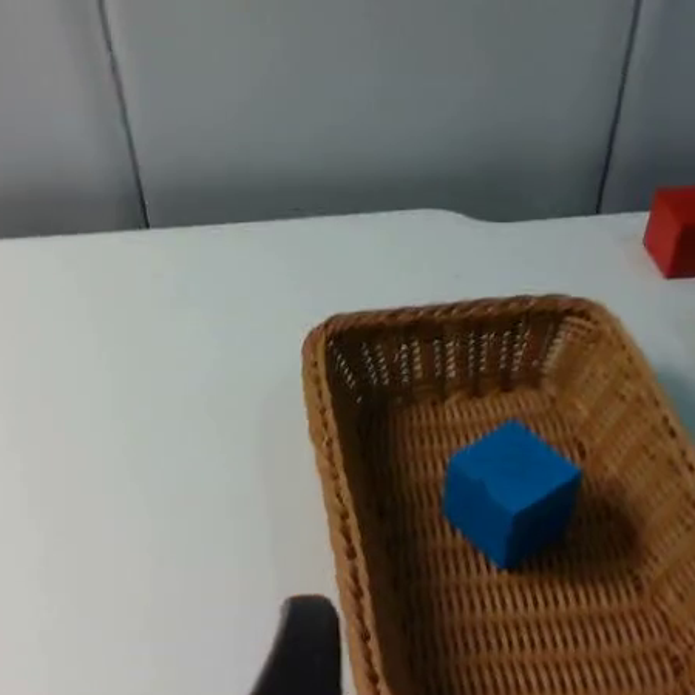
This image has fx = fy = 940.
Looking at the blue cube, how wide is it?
7.7 centimeters
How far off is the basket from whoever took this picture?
48.8 centimeters
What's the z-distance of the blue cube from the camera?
48.7 centimeters
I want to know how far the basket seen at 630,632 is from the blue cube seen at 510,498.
9.2 centimeters
